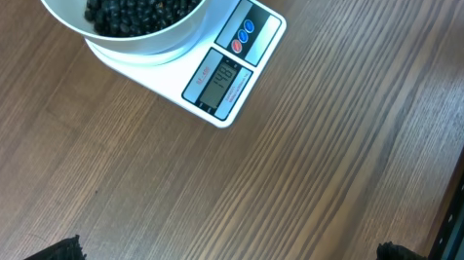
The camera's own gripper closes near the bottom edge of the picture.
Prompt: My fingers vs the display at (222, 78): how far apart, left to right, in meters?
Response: Left: 0.017 m.

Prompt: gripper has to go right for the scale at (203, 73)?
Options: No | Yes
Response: No

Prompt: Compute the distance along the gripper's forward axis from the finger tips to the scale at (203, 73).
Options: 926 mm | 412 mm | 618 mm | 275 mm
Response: 275 mm

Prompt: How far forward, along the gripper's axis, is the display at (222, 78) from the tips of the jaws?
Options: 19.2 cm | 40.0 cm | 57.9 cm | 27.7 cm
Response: 27.7 cm

